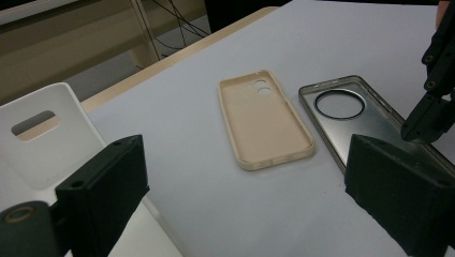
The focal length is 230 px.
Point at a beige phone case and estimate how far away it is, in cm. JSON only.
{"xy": [272, 140], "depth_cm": 25.5}
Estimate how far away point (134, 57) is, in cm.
202.8
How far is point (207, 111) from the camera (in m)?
0.315
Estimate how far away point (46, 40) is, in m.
1.266
